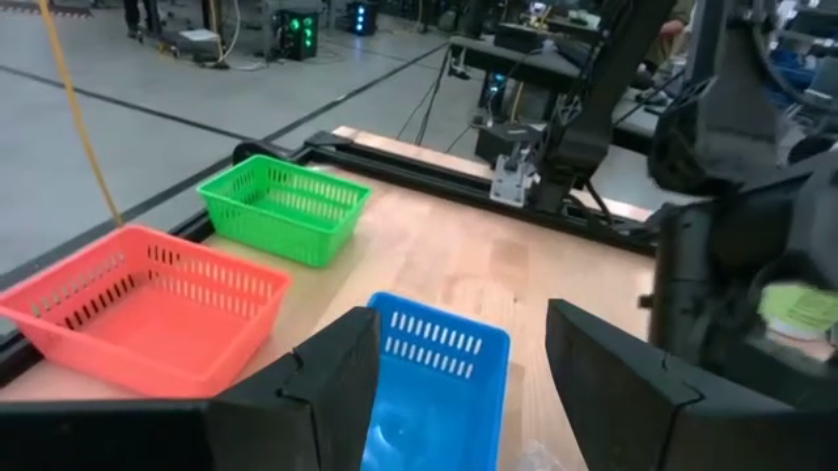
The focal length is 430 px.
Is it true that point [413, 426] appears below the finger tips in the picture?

yes

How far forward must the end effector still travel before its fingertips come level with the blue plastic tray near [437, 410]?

about 0.163 m

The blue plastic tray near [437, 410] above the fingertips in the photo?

no

